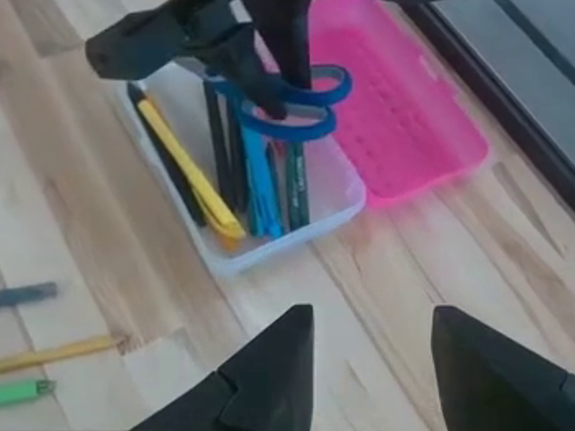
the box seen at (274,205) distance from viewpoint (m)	0.40
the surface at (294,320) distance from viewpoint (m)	0.10
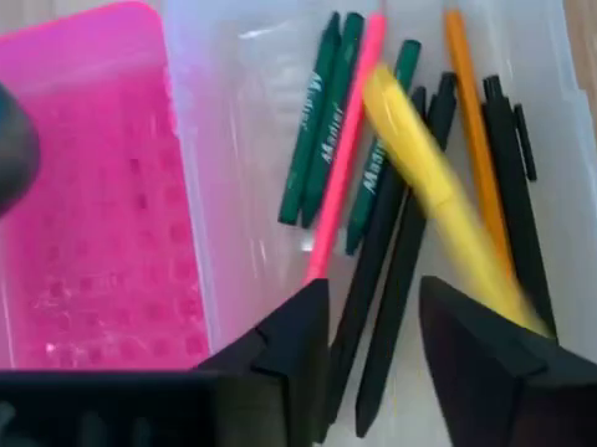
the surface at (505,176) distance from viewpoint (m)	0.14
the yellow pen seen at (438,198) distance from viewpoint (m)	0.14
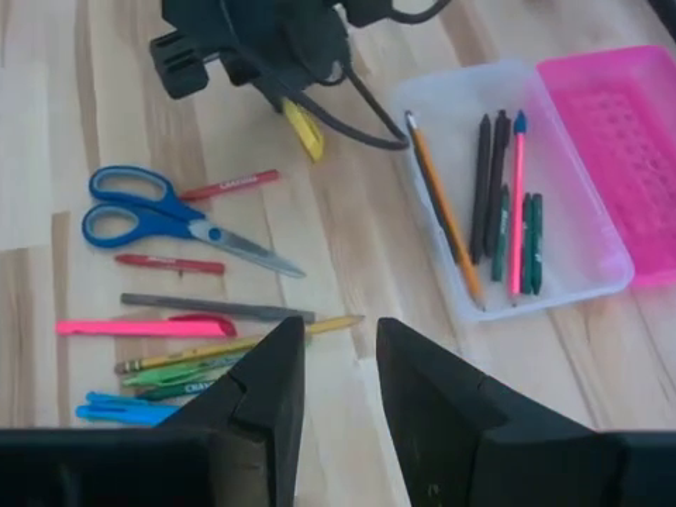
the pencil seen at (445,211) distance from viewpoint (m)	0.39
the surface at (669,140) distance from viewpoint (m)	0.44
